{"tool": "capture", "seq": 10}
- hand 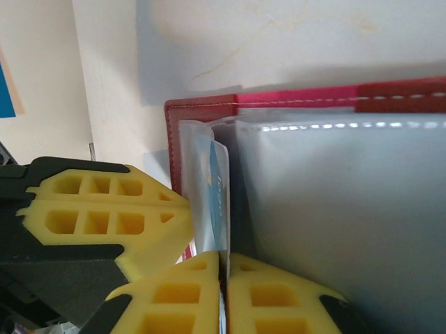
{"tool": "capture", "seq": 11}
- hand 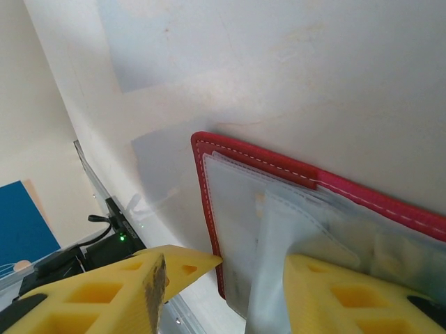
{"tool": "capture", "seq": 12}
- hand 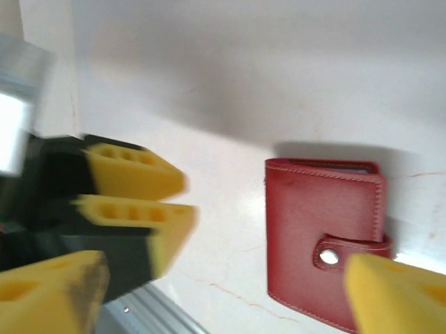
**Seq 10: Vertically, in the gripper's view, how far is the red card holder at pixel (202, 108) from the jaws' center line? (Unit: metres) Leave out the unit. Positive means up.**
0.044

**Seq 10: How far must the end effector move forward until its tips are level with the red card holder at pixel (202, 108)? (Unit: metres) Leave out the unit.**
0.038

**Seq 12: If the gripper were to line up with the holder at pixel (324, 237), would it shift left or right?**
right

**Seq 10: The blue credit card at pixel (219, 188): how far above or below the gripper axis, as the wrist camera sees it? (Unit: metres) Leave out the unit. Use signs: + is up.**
0.029

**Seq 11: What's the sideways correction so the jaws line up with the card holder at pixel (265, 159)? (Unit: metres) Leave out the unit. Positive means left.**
-0.013

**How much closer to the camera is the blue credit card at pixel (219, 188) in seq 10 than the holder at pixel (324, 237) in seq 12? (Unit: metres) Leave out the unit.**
0.083

